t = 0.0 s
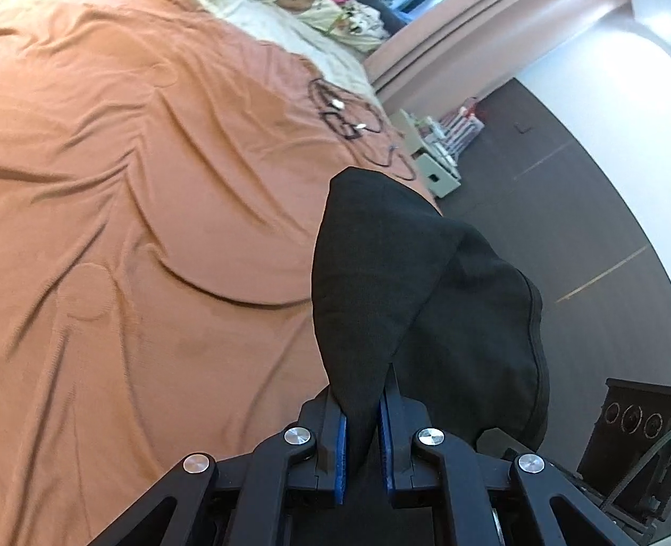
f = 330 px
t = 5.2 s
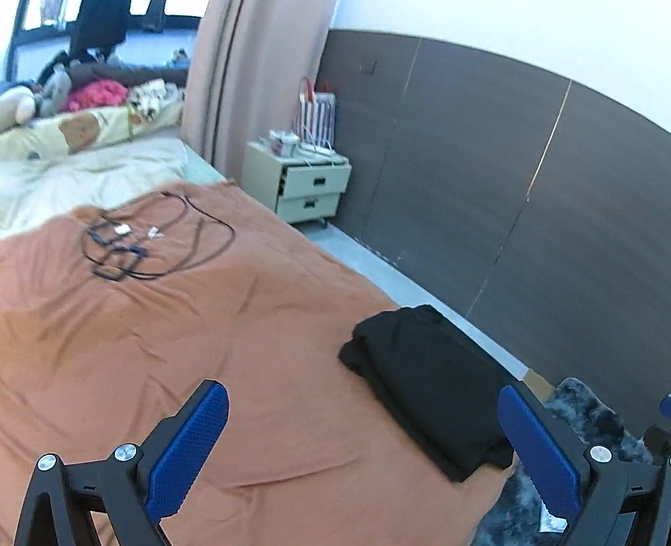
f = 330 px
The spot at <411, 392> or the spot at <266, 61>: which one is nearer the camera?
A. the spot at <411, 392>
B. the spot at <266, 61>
A
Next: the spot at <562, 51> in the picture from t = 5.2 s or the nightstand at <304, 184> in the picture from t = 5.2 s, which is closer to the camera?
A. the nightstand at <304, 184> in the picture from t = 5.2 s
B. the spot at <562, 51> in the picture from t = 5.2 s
B
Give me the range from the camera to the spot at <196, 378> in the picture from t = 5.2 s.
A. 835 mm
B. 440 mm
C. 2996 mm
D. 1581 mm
B
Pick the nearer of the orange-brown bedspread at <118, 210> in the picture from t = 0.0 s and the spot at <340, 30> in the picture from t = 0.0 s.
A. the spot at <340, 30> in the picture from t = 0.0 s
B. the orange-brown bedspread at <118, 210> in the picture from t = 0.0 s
B
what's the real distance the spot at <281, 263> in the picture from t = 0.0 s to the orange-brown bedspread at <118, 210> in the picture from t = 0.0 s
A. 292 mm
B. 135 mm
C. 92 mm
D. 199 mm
D
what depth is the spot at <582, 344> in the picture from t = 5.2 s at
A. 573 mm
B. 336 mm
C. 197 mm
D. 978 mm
D
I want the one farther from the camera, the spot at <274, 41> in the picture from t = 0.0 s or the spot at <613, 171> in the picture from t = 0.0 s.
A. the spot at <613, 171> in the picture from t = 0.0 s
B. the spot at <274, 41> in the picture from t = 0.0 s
A
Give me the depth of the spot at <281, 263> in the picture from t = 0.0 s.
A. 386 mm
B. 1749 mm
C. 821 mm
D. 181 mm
A
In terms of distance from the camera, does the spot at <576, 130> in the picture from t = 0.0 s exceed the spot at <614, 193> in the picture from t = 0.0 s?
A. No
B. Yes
B
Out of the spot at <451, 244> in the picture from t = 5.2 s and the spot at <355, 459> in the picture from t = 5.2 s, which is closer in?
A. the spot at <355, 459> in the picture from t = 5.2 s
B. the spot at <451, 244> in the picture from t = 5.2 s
A
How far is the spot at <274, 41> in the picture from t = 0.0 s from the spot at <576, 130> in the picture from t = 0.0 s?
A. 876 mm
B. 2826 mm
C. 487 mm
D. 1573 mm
D
